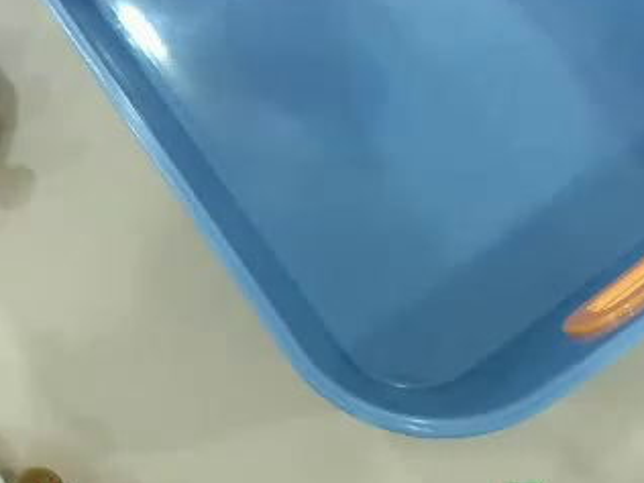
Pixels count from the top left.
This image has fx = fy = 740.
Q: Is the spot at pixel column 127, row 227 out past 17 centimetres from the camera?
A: Yes.
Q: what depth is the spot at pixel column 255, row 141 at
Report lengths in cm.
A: 25.3
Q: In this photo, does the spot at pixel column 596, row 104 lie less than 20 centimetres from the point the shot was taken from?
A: No.
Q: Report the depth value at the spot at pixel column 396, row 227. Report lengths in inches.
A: 9.6
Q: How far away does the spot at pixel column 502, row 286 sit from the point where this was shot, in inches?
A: 9.3
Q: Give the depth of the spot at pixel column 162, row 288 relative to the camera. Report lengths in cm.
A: 25.2
